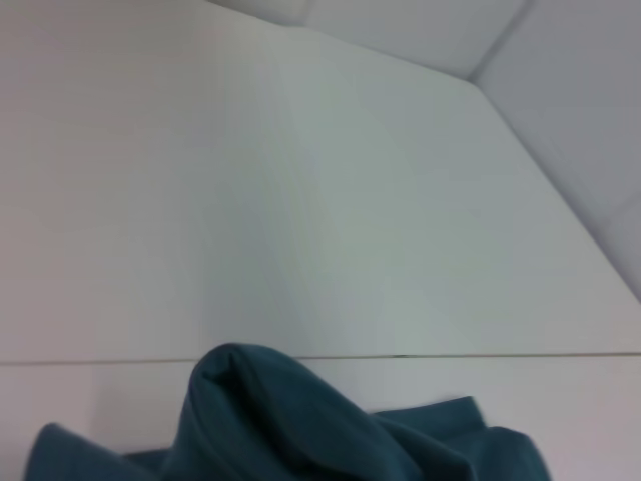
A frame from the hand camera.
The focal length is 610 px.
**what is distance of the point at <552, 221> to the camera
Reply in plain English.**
The camera sees the point at <552, 221> at a depth of 869 mm.

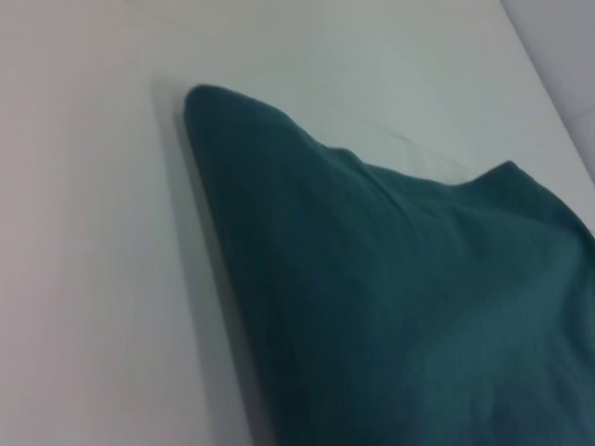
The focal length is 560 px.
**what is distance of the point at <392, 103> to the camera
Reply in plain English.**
The camera sees the point at <392, 103> at a depth of 430 mm.

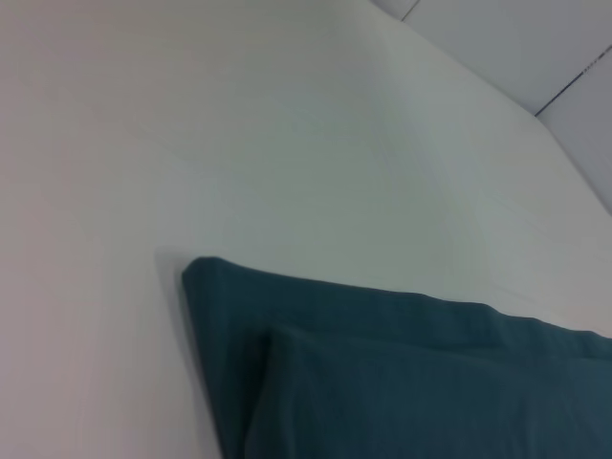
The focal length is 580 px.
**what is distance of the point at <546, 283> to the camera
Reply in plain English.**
The camera sees the point at <546, 283> at a depth of 563 mm.

